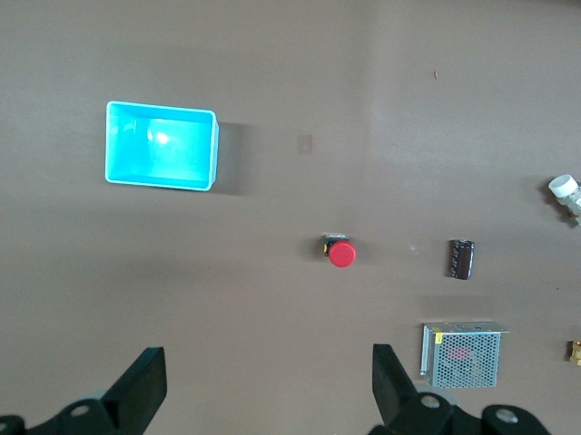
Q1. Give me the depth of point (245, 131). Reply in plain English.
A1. It's about 21.5 inches away.

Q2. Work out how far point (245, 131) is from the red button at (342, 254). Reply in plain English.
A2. My estimate is 9.4 inches.

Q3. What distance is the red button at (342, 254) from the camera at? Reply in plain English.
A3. Roughly 19.8 inches.

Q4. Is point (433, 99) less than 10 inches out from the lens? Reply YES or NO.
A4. NO

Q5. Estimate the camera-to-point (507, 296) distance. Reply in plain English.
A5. Estimated at 23.7 inches.

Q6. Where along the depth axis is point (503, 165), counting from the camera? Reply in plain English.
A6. Estimated at 22.4 inches.

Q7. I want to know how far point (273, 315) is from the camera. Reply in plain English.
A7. About 23.2 inches from the camera.

